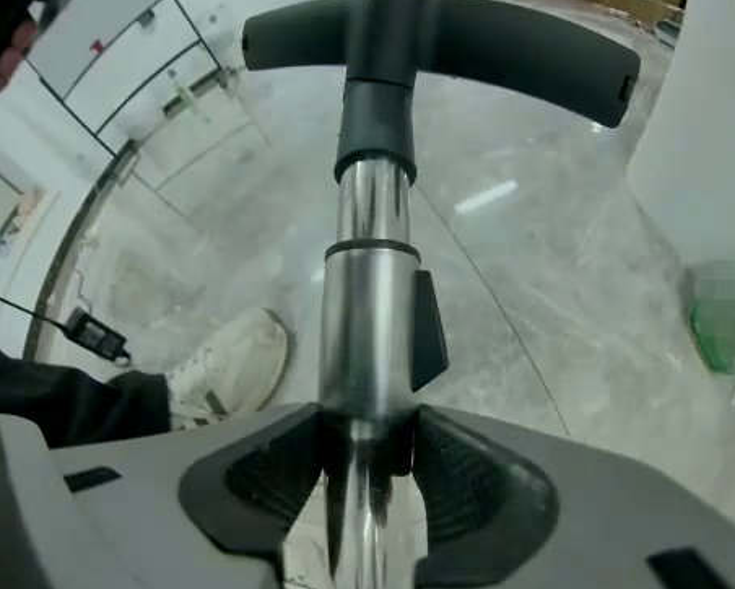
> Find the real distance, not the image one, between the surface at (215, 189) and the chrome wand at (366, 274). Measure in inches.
26.3 in
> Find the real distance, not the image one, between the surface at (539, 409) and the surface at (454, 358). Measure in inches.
4.0 in
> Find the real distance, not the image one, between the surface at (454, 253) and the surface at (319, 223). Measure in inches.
8.5 in
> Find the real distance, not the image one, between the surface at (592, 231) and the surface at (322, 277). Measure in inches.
14.7 in
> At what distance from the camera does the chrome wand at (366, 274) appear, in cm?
10.0 cm
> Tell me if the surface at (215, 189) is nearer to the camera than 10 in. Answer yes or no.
No
